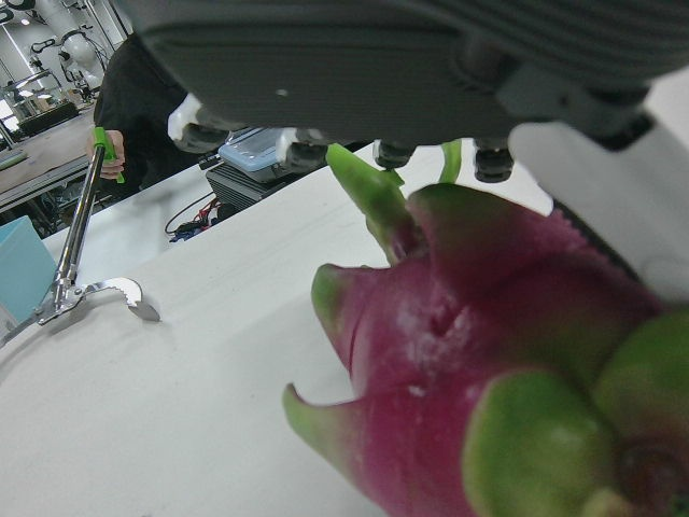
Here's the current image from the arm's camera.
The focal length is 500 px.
Which one is closer to the lens, point (562, 236) or point (273, 445), in this image?
Answer:
Point (562, 236).
Give me the depth of point (525, 249).
Answer:
110 mm.
In this picture, how far from the camera is point (128, 240)?
Answer:
858 mm.
Looking at this photo, what's the depth of point (78, 345)?
Answer:
395 mm.
Find the distance between point (265, 203) and the camera.
Answer:
515 mm.
What is the depth value of point (448, 91)?
Answer:
82 mm.
I need the actual distance from point (273, 445) to point (562, 236), not the on-screen one.
Answer:
176 mm.
Judging from the image, how far is point (525, 249) from point (265, 203)?
Answer:
427 mm.
